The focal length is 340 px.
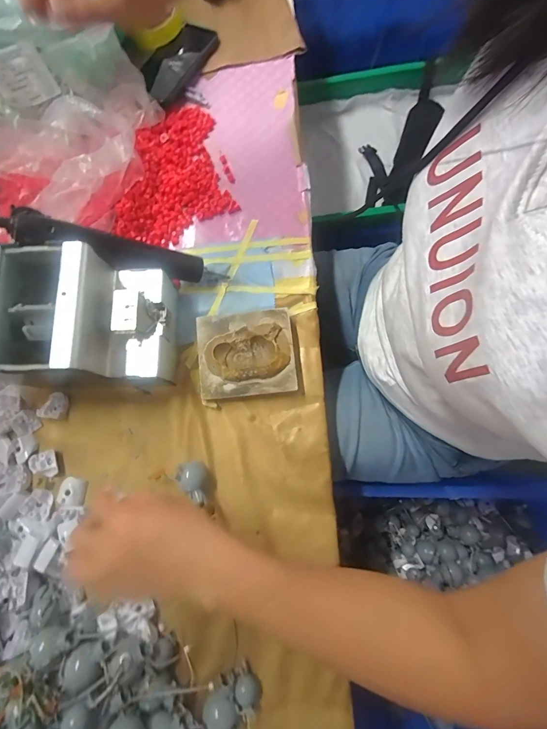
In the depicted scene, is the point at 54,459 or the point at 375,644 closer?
the point at 375,644

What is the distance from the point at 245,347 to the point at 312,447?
0.475 ft

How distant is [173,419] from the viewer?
0.417 m

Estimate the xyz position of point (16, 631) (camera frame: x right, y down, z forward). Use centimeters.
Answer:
(-28.6, 29.4, 36.0)

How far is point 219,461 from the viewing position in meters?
0.419

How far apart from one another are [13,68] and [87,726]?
29.32 inches

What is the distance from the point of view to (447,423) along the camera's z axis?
15.60 inches

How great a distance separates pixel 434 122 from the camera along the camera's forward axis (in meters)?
0.832

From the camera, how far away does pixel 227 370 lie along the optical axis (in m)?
0.398

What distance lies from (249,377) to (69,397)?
239 mm

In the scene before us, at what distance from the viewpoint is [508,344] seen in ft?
0.627

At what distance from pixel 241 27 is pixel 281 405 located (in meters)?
0.600

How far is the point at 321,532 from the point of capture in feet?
1.307

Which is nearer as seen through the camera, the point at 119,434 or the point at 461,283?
the point at 461,283

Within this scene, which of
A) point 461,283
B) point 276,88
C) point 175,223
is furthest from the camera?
point 276,88

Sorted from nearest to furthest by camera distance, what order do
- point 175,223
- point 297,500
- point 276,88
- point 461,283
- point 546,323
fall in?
1. point 546,323
2. point 461,283
3. point 297,500
4. point 175,223
5. point 276,88

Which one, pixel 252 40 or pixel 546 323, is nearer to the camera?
pixel 546 323

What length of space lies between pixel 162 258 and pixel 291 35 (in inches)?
17.39

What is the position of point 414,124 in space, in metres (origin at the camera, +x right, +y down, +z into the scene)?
(0.347, -0.604, 0.859)

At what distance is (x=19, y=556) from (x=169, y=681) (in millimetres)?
209

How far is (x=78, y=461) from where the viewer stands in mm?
409

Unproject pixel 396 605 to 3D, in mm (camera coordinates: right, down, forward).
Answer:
(84, 168, 251)

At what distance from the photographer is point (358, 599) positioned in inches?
9.94
